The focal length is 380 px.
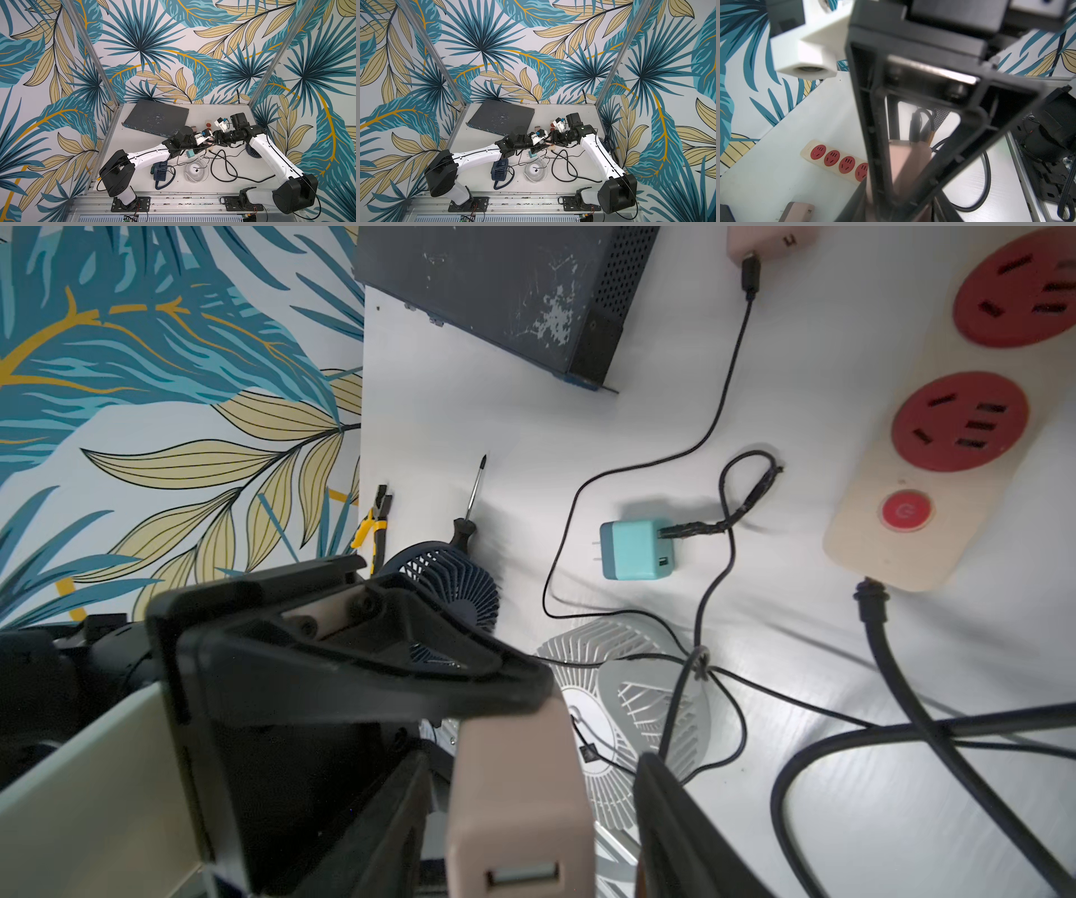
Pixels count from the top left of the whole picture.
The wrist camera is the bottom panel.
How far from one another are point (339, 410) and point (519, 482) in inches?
19.60

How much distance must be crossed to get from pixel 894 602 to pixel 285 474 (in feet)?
2.606

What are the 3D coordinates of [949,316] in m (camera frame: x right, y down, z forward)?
(0.172, -0.091, 0.154)

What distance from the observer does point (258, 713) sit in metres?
0.091

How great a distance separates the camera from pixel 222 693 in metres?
0.091

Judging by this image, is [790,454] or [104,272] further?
[104,272]

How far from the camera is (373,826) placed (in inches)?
2.76

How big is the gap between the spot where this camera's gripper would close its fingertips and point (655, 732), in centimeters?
15.9

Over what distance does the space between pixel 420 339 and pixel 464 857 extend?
553 mm

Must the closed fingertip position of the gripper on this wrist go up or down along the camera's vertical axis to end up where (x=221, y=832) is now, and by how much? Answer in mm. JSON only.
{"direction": "down", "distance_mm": 17}

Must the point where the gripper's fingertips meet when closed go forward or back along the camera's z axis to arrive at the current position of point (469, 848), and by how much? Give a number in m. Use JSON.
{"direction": "back", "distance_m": 0.032}

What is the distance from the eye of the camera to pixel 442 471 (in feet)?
1.597

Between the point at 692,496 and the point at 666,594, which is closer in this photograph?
the point at 692,496

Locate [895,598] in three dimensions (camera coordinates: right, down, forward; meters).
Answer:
(0.188, 0.020, 0.193)

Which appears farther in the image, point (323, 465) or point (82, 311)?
point (323, 465)

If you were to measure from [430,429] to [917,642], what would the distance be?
492 mm

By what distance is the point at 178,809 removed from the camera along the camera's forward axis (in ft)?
0.323

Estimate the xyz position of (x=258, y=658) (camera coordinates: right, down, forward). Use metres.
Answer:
(-0.063, 0.022, 0.088)

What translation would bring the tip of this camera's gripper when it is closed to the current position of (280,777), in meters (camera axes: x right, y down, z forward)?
(-0.071, 0.008, 0.011)

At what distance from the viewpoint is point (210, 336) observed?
55.3 centimetres

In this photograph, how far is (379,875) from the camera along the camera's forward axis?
0.068 metres

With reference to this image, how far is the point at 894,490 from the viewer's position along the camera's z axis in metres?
0.170

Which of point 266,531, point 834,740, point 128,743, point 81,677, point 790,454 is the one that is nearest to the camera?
point 128,743

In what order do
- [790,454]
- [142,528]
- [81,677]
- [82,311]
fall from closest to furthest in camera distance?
1. [81,677]
2. [790,454]
3. [82,311]
4. [142,528]

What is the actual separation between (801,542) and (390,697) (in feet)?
0.770

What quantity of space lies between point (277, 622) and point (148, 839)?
5.8 cm

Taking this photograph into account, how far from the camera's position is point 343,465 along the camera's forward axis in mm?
728
